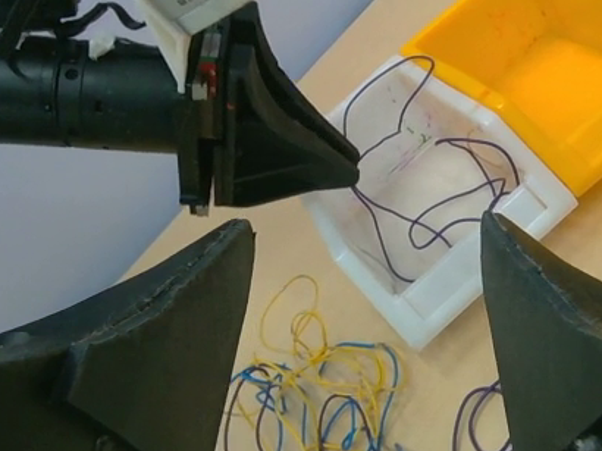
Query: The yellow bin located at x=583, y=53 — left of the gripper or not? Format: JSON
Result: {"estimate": false}
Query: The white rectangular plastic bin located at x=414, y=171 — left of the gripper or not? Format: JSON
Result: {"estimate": false}
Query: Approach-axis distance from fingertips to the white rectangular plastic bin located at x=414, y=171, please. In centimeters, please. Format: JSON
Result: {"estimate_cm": 20.1}
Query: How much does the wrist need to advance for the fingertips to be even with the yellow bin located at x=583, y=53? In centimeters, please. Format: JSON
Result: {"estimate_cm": 25.2}
